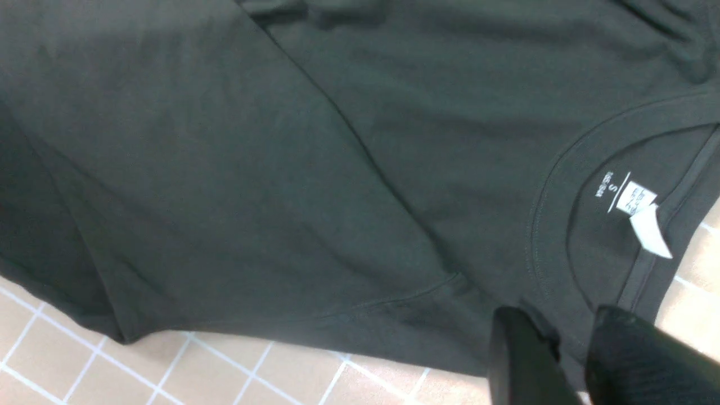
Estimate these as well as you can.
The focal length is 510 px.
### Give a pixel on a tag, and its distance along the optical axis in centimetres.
(640,217), 34.1 centimetres

